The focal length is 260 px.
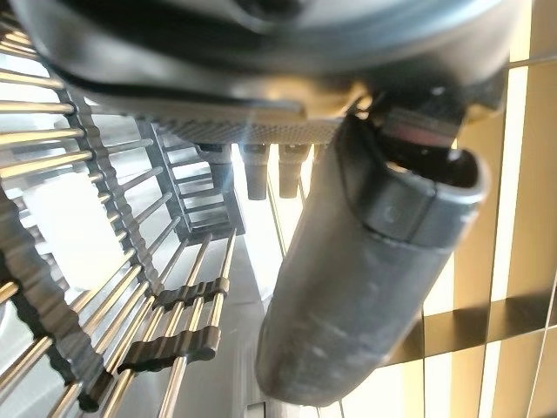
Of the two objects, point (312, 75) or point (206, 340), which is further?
point (206, 340)

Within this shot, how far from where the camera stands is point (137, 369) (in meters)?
0.158

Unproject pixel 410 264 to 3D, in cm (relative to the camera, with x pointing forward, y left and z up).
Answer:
(5.1, -2.4, -0.9)

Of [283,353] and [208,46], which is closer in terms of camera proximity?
[208,46]

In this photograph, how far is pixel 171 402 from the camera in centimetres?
13.7

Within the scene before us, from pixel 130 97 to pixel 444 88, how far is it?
0.063m

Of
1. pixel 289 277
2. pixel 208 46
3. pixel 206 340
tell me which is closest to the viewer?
pixel 208 46

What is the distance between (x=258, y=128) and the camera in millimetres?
75

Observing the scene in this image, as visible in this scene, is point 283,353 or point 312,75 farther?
point 283,353

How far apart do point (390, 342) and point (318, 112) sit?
0.184 ft

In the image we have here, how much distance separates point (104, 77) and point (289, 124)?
1.58 inches

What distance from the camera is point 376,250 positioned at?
0.168 feet

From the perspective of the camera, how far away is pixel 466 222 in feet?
0.158

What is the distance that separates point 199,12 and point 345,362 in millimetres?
77

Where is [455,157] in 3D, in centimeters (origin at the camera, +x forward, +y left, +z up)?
(5.7, -3.6, 1.3)

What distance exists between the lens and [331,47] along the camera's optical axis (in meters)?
0.046

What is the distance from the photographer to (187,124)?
0.242 ft

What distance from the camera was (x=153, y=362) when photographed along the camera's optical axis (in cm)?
15.8

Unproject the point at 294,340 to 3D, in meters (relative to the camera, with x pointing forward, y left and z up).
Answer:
(0.068, -0.001, -0.031)

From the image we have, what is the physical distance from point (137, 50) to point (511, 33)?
6.8 cm

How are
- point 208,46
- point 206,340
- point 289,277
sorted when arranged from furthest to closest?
point 206,340 → point 289,277 → point 208,46

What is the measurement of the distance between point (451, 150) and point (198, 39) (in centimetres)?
5.4

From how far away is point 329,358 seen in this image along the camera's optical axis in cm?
6.6
